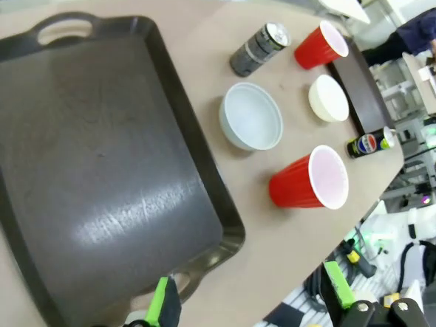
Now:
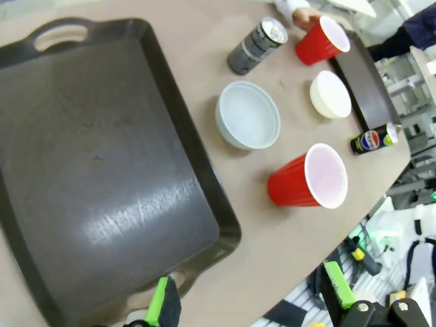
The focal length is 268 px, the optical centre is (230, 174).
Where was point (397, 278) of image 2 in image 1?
[391, 281]
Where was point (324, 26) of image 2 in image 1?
[324, 31]
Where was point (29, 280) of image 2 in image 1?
[29, 282]
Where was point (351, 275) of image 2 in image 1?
[346, 278]
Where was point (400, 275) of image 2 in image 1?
[393, 278]
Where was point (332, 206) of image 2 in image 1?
[335, 207]
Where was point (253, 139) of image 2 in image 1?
[257, 140]
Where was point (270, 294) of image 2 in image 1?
[273, 295]
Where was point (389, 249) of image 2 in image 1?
[382, 251]
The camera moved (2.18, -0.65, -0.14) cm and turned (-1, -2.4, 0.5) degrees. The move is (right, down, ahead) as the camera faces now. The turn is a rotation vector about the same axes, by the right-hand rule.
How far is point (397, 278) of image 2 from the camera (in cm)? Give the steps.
Match in image 1: (391, 281)
Lens distortion: too large to triangulate
Depth by eye: about 92.8 cm
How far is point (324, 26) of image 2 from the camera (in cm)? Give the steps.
Match in image 1: (324, 31)
Lens distortion: too large to triangulate
Depth by eye: about 48.7 cm
